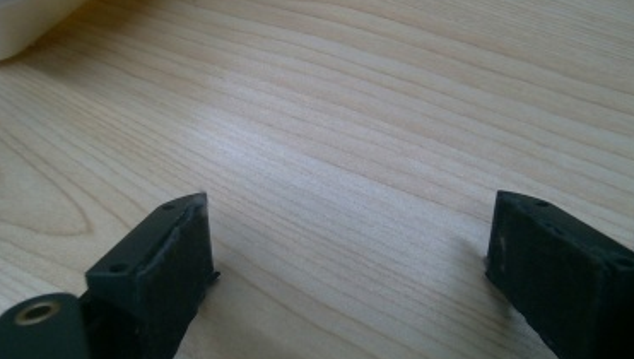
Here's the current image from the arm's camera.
### The spot at (595, 209) from the spot at (412, 146), distance in mm?
60 mm

### What's the z-distance of the spot at (563, 317) from the camera in mm?
65 mm

### Say the depth of the spot at (46, 159). I need it in mm.
124 mm

### What's the depth of the spot at (412, 146) in this frame in mm?
127 mm

### Along the viewing direction, how far away is the spot at (595, 209) in mm?
115 mm

### If you measured straight from the spot at (342, 40) to the spot at (563, 317) with a ruler, what would you get in mm?
125 mm

